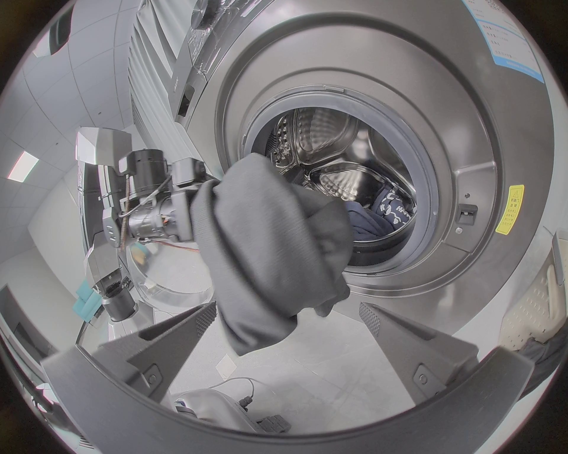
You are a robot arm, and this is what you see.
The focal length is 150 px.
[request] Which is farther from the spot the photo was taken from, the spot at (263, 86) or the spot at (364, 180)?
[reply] The spot at (364, 180)
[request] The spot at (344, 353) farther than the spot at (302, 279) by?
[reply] About 27.2 cm
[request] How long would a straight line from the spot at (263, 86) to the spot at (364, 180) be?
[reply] About 43.4 cm
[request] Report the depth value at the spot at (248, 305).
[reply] About 10.9 cm
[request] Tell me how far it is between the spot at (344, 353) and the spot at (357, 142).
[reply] About 65.3 cm
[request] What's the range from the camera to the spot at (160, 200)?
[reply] About 15.8 cm
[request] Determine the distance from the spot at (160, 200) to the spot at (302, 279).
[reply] About 18.7 cm
